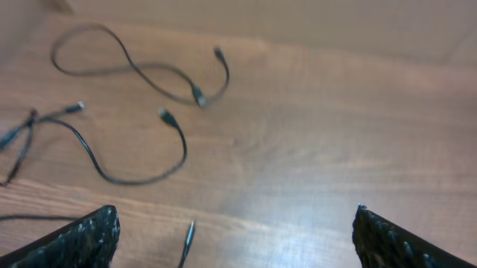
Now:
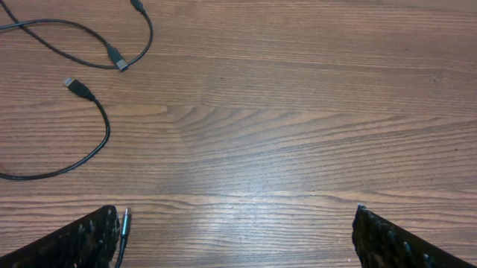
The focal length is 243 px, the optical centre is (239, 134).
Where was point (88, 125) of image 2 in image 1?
[170, 148]
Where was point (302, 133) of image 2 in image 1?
[354, 178]
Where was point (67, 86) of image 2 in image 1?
[159, 115]
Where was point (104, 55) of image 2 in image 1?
[189, 93]
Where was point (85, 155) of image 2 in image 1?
[165, 172]
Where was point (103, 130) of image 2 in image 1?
[181, 153]
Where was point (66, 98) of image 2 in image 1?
[157, 125]
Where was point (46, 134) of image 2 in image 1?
[140, 151]
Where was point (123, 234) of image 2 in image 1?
[187, 243]
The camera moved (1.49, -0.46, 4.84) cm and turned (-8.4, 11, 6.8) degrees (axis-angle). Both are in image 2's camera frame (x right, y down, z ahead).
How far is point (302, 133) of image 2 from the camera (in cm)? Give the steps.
Match in image 1: (354, 178)
Lens distortion: small
Corrected for the turn = (354, 178) rotated by (8.4, -11, -6.8) degrees = (302, 130)
Disparity in y = 130 - 133 = -3 px, too small to triangulate
Estimated depth: about 35.4 cm
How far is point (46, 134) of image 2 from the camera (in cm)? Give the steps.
Match in image 1: (140, 151)
Lens distortion: small
Corrected for the turn = (140, 151) rotated by (8.4, -11, -6.8) degrees = (82, 131)
Disparity in x = 82 - 46 = 36 px
Pixels from centre = 82 - 239 = -157 px
Depth = (focal length * move right - pixels from centre * move ahead) / disparity = (243 * 1.49 - (-157) * 4.84) / 36 = (362.07 - (-759.88)) / 36 = 1121.95 / 36 = 31.2 cm
